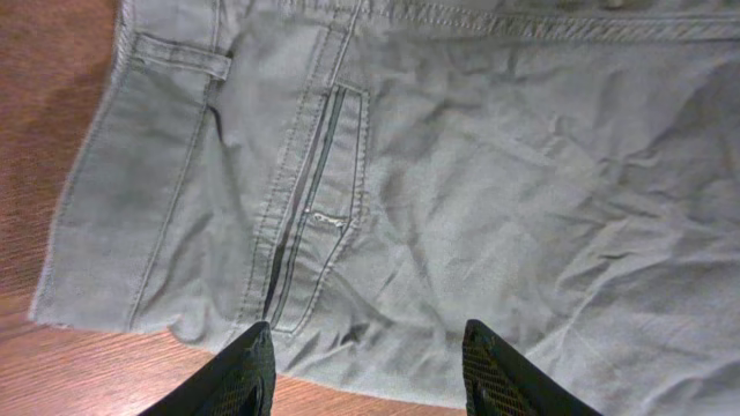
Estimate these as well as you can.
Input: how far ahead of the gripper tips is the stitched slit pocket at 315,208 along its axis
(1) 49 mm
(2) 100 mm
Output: (2) 100 mm
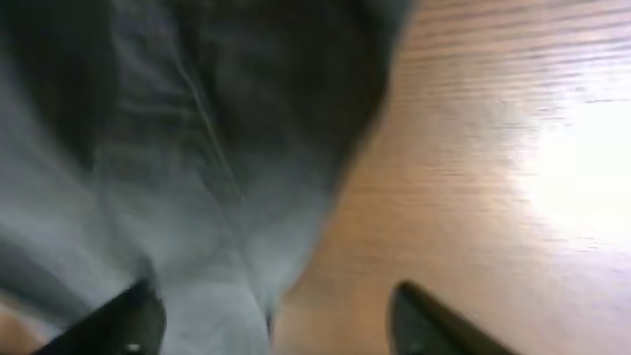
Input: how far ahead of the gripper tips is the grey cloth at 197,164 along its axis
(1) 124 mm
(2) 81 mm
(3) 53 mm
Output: (3) 53 mm
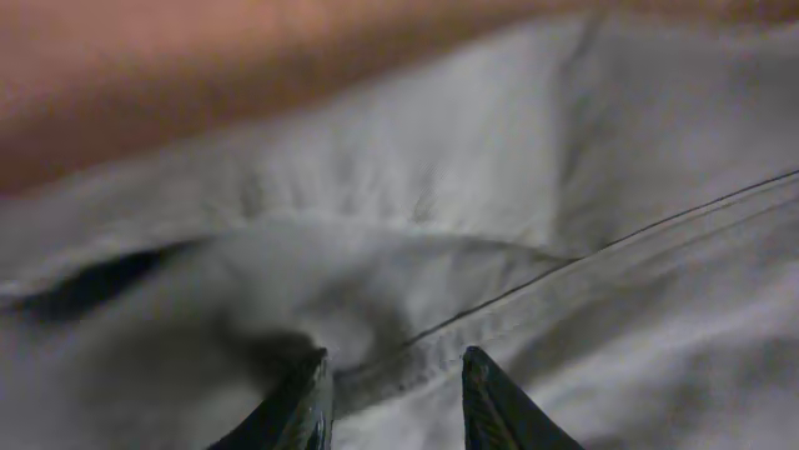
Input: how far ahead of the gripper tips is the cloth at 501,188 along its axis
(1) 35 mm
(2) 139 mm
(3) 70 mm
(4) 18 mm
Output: (3) 70 mm
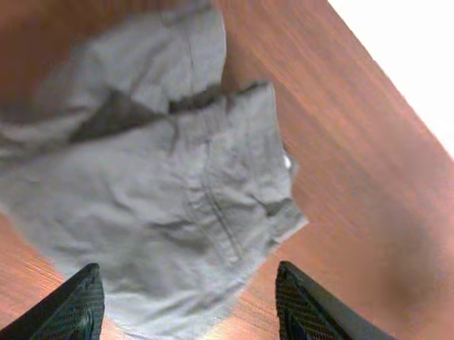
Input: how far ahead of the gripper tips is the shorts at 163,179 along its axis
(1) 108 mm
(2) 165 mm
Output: (2) 165 mm
